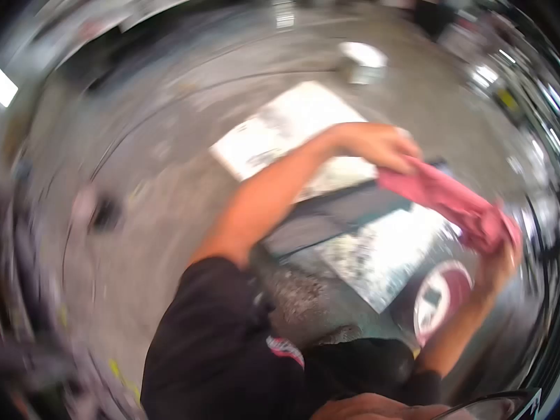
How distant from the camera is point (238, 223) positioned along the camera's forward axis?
29.4 cm

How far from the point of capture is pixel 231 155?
573 millimetres

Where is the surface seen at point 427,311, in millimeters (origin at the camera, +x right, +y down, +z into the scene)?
(512, 352, 554)

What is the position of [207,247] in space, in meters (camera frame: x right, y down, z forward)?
(-0.095, 0.049, 0.266)

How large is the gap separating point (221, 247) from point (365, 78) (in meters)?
1.023

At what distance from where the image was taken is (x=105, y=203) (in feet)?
2.160

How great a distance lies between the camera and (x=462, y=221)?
218 millimetres

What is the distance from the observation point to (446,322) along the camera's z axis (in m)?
0.305

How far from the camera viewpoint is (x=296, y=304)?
678 millimetres

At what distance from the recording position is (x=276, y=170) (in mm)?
284

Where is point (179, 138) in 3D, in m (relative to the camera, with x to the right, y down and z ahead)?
(-0.453, -0.320, 0.853)

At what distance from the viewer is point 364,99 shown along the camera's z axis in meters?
0.883

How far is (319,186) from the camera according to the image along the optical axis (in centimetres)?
55.8

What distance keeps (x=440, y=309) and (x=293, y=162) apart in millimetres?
751

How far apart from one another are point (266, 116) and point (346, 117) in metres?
0.237
